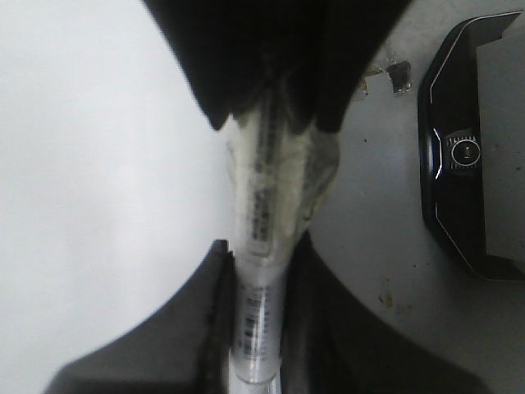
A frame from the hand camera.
Prompt: the round button at [465, 149] how wide
[mm] Return JSON.
Response: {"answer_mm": 53}

